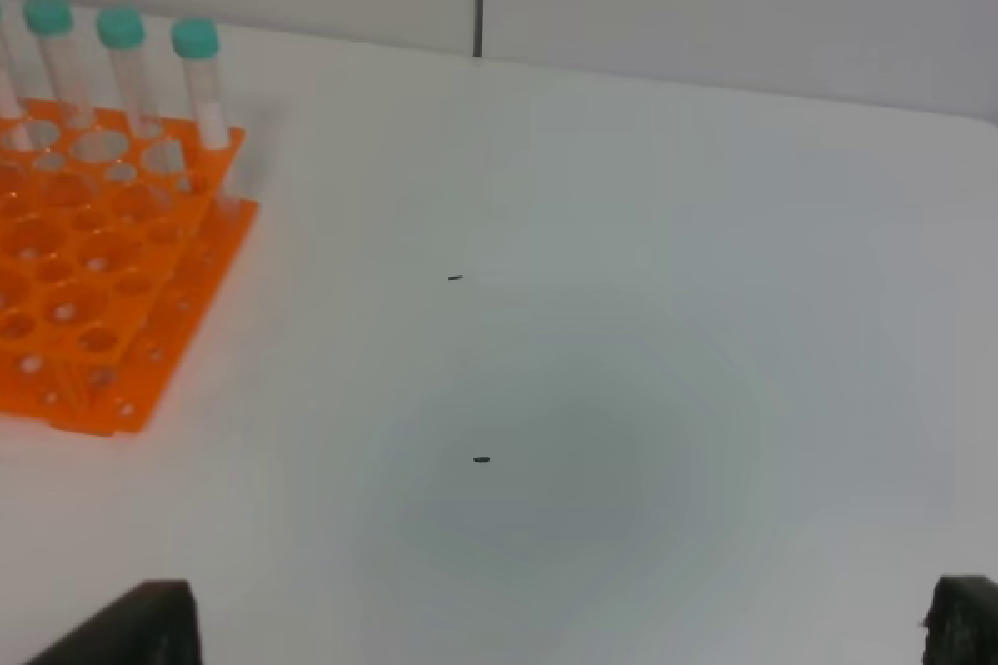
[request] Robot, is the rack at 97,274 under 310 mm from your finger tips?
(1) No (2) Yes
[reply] 1
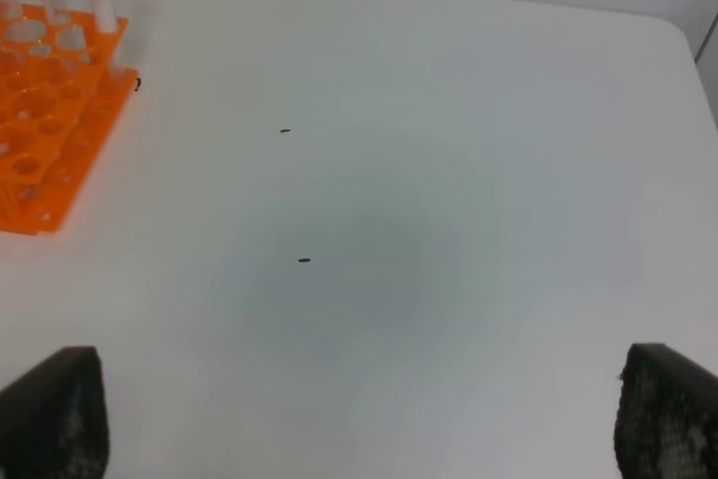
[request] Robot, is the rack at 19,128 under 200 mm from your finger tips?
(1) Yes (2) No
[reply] 2
